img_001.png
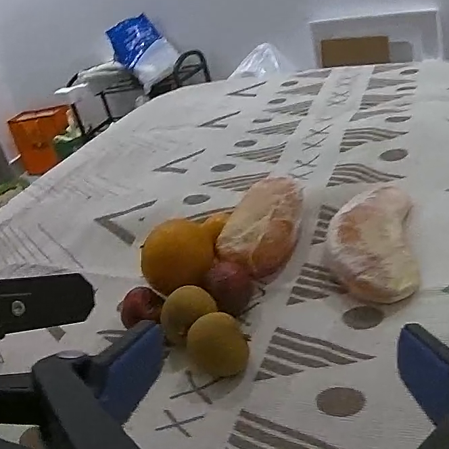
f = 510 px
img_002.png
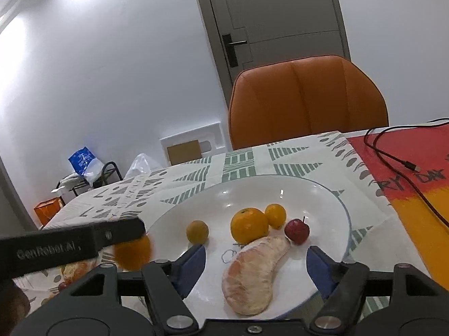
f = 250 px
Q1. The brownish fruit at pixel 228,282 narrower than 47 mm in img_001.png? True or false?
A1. True.

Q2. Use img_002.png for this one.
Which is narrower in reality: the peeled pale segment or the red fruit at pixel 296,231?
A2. The red fruit.

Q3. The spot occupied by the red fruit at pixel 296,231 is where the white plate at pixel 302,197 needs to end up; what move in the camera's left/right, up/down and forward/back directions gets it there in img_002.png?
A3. Left: 12 mm, down: 30 mm, back: 38 mm.

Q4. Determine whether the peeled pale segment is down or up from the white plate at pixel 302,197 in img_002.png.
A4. Down.

